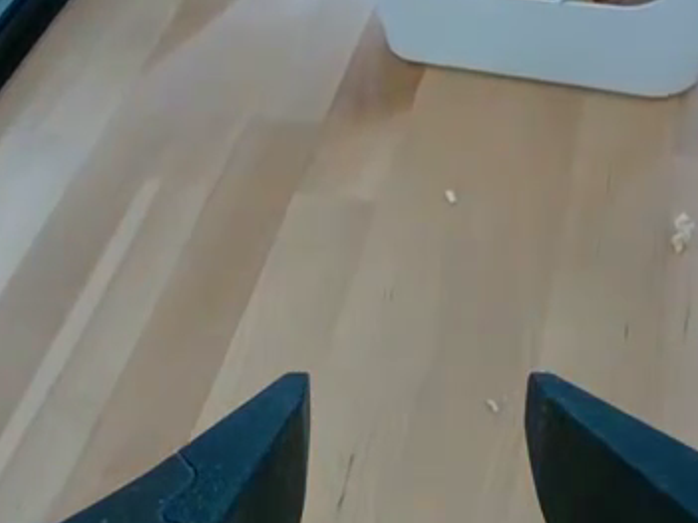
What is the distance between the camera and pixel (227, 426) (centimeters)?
8.2 centimetres

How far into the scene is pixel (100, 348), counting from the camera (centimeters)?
31.6 centimetres

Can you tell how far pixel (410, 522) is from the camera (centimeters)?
24.8 centimetres

